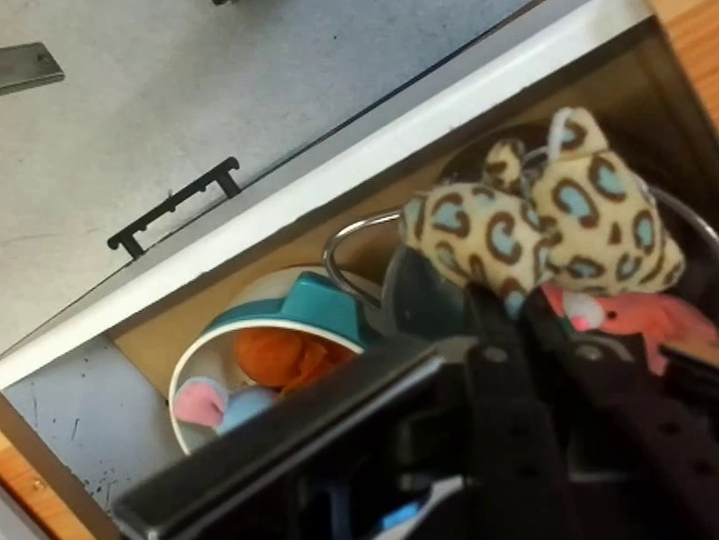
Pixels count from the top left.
1. Looking at this photo, what's the depth of the spot at pixel (166, 439)? I need it in centimetres. Digits only.
41.5
2. Which is the more distant of the spot at pixel (40, 239) and the spot at pixel (182, 520)?
spot at pixel (40, 239)
3. Quick one: the spot at pixel (229, 476) or the spot at pixel (386, 223), which is farther out from the camera?
spot at pixel (386, 223)
4. How far is the spot at pixel (588, 375) from the spot at pixel (386, 223)? I need it in centimetres. Digits only.
18.4
5. What distance is the spot at pixel (191, 475) from the camera at? I need it in centimetres. Digits only.
9.6
6. From the camera, how far is the spot at pixel (588, 375)? I need it in centimetres. Digits only.
11.4
